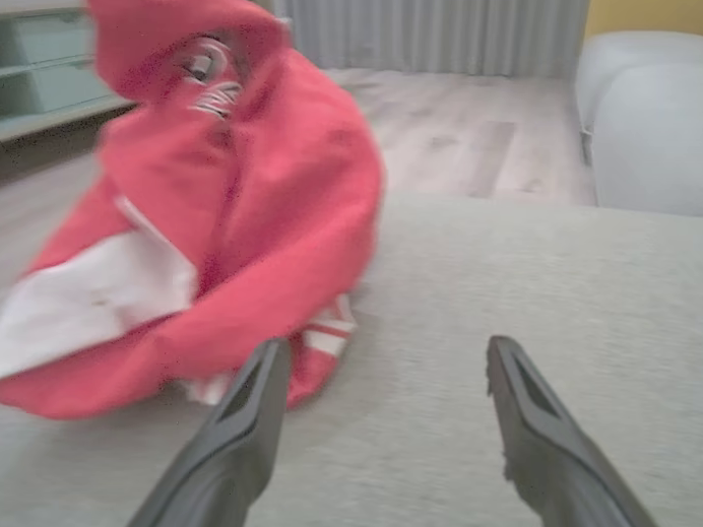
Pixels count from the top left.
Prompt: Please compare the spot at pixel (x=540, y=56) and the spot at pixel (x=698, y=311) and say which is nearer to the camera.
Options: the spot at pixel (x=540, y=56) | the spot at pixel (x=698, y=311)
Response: the spot at pixel (x=698, y=311)

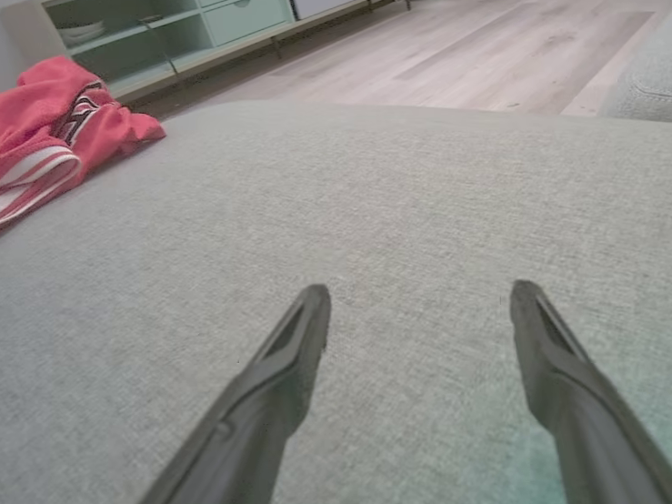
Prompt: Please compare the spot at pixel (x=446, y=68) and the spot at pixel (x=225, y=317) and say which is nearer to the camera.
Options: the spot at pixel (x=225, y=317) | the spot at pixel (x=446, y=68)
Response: the spot at pixel (x=225, y=317)

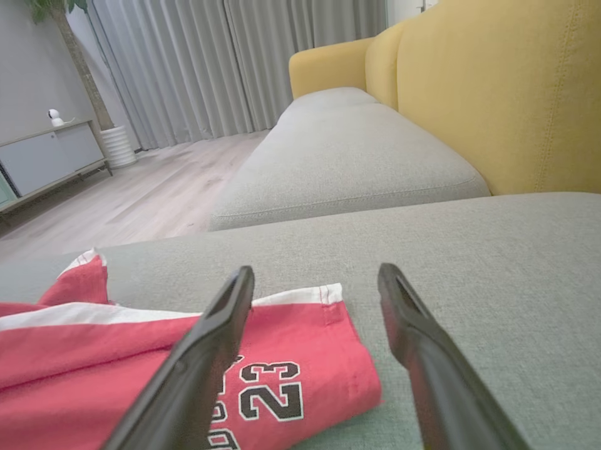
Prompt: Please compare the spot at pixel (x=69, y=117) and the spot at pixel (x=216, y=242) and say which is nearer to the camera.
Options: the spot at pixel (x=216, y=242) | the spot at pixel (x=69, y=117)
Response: the spot at pixel (x=216, y=242)

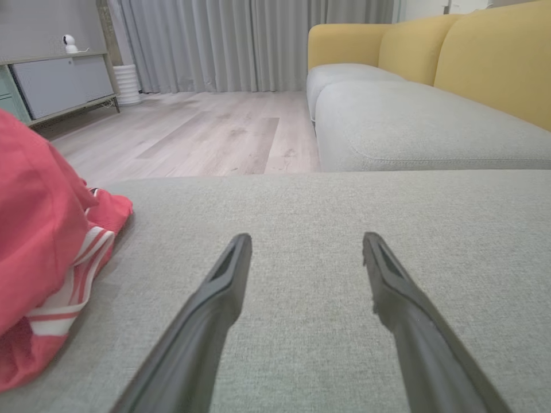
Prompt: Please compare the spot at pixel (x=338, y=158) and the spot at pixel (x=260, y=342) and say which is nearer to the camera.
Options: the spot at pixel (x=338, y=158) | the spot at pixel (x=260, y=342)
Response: the spot at pixel (x=260, y=342)

